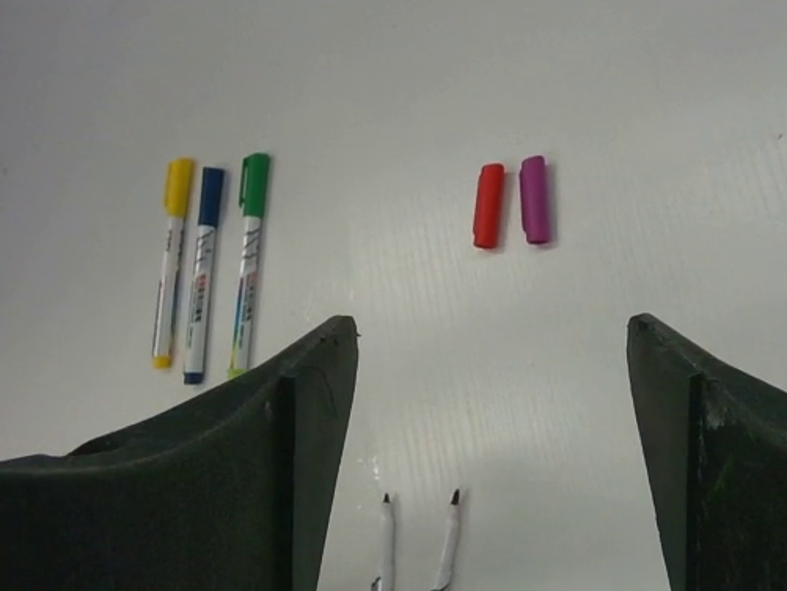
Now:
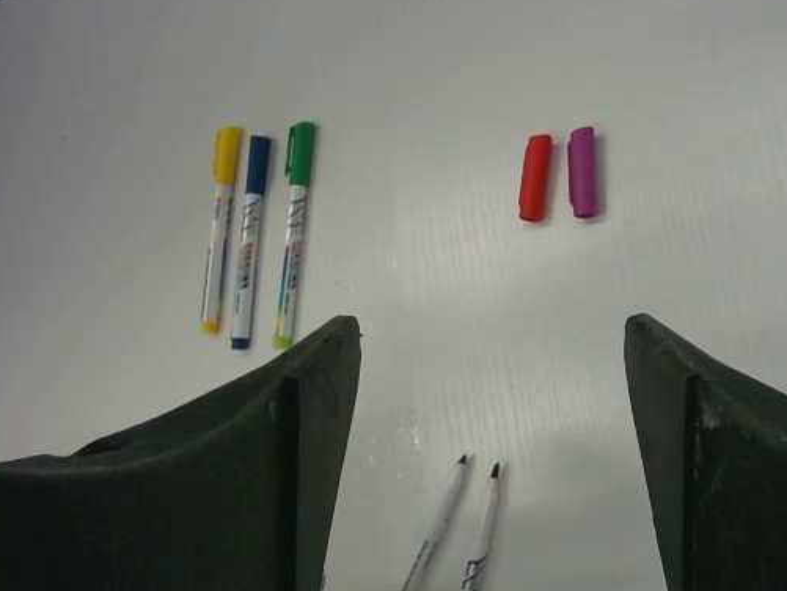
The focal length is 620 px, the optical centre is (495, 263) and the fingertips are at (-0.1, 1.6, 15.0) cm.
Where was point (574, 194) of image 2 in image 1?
[526, 221]
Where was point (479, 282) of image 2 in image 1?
[436, 309]
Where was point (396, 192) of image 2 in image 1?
[351, 222]
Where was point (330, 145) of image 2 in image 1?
[285, 176]
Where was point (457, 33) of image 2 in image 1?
[410, 66]
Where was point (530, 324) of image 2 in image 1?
[486, 350]
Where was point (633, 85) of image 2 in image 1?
[580, 116]
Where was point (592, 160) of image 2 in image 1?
[543, 188]
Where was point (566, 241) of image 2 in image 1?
[520, 267]
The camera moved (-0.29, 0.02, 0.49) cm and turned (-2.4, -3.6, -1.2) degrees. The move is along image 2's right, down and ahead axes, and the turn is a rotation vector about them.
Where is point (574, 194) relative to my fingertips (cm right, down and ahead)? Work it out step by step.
Match in image 1: (526, 221)
Lens distortion: small
Corrected for the turn = (526, 221) rotated by (2.4, 3.6, 1.2) degrees = (567, 196)
Disparity in x = 567 - 574 = -7 px, too small to triangulate
Depth by eye ≈ 28.7 cm
Right of the camera = (x - centre x) × depth / focal length = (574 - 495) × 28.7 / 620 = 3.7 cm
Down from the camera = (y - centre y) × depth / focal length = (194 - 263) × 28.7 / 620 = -3.2 cm
From the fingertips = (right, down, depth) - fingertips = (3.7, -3.2, 28.7) - (-0.1, 1.6, 15.0) = (3.8, -4.8, 13.7) cm
Would the fingertips close on that exact spot? no
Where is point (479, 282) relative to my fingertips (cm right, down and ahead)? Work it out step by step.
Match in image 1: (436, 309)
Lens distortion: small
Corrected for the turn = (436, 309) rotated by (2.4, 3.6, 1.2) degrees = (475, 282)
Disparity in x = 475 - 479 = -4 px, too small to triangulate
Depth by eye ≈ 31.2 cm
Right of the camera = (x - centre x) × depth / focal length = (479 - 495) × 31.2 / 620 = -0.8 cm
Down from the camera = (y - centre y) × depth / focal length = (282 - 263) × 31.2 / 620 = 1.0 cm
From the fingertips = (right, down, depth) - fingertips = (-0.8, 1.0, 31.2) - (-0.1, 1.6, 15.0) = (-0.7, -0.6, 16.2) cm
Would the fingertips close on that exact spot? no
